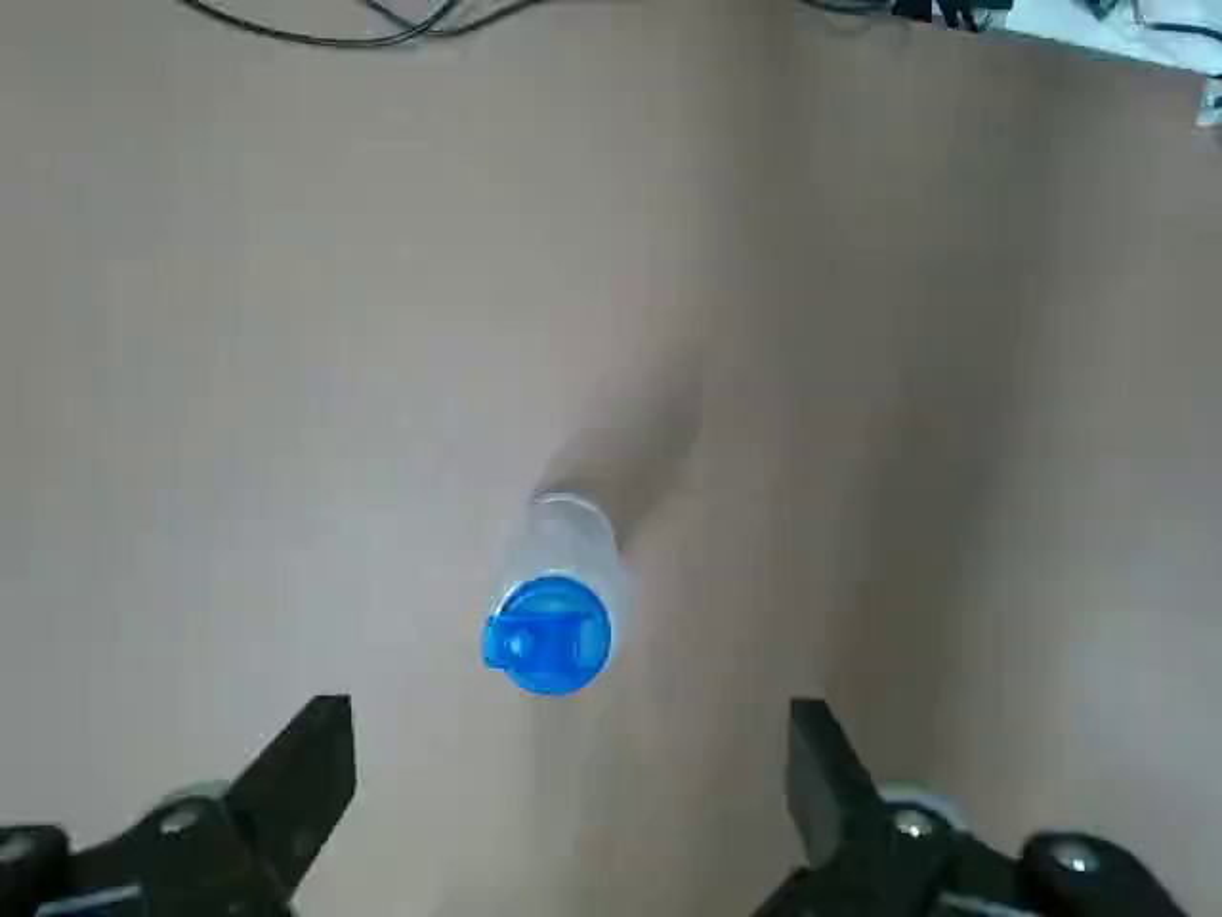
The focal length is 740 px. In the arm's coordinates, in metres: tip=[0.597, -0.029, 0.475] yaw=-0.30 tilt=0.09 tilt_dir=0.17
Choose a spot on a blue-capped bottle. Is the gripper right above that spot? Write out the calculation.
Blue-capped bottle: at (562, 593)
Where the gripper would land: (570, 481)
Gap right in the picture ≈ -0.006 m
Gap up in the picture ≈ -0.036 m
Picture right, in the arm's axes = (cos(yaw), sin(yaw)) = (cos(-0.30), sin(-0.30)) = (0.955, -0.296)
Picture up, in the arm's axes = (-sin(yaw), cos(yaw)) = (0.296, 0.955)
Move = gap right × picture right + gap up × picture up = -0.006 × (0.955, -0.296) + (-0.036) × (0.296, 0.955) = (-0.016, -0.033) m
New position = tip + move = (0.597, -0.029) + (-0.016, -0.033) = (0.581, -0.062) m
Length of the move = √((-0.016)² + (-0.033)²) = 0.037 m
Lined up (within 0.02 m)? 0.037 ≥ 0.02, so no
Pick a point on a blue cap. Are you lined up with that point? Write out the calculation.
Blue cap: at (548, 631)
Where the gripper would land: (570, 481)
Gap right in the picture ≈ -0.013 m
Gap up in the picture ≈ -0.053 m
Picture right, in the arm's axes = (cos(yaw), sin(yaw)) = (cos(-0.30), sin(-0.30)) = (0.955, -0.296)
Picture up, in the arm's axes = (-sin(yaw), cos(yaw)) = (0.296, 0.955)
Move = gap right × picture right + gap up × picture up = -0.013 × (0.955, -0.296) + (-0.053) × (0.296, 0.955) = (-0.028, -0.047) m
New position = tip + move = (0.597, -0.029) + (-0.028, -0.047) = (0.569, -0.076) m
Length of the move = √((-0.028)² + (-0.047)²) = 0.055 m
Lined up (within 0.02 m)? 0.055 ≥ 0.02, so no
